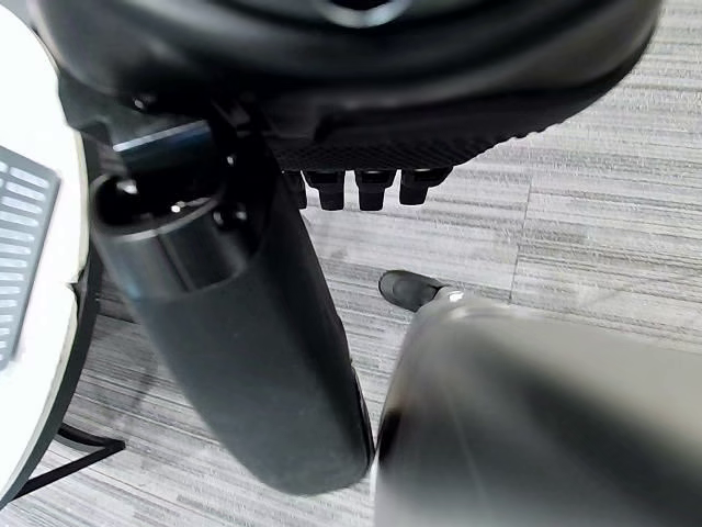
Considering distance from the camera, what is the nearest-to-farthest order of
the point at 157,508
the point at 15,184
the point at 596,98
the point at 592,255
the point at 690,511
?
the point at 596,98
the point at 690,511
the point at 15,184
the point at 592,255
the point at 157,508

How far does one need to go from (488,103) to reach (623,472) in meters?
0.127

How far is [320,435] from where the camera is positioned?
0.063 meters

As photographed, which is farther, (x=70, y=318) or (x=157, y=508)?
(x=157, y=508)

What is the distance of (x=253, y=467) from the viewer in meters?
0.063

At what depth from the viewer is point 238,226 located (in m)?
0.044

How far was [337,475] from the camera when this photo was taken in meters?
0.071

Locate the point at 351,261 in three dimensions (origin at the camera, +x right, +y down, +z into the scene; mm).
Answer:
(1, -22, 645)

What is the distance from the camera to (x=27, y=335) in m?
0.348

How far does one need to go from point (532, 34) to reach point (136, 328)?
0.867 meters

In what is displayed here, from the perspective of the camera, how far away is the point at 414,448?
4.74 inches

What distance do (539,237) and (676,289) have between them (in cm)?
21.8

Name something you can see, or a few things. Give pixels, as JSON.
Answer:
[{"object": "white table", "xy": [49, 328]}, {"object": "basket", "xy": [21, 235]}]

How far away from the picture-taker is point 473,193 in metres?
0.610

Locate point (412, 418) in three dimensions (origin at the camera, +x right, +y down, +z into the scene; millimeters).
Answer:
(24, 57, 129)

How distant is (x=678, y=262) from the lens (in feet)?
1.741

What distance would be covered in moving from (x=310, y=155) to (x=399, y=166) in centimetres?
2.4

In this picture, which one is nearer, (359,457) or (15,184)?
(359,457)
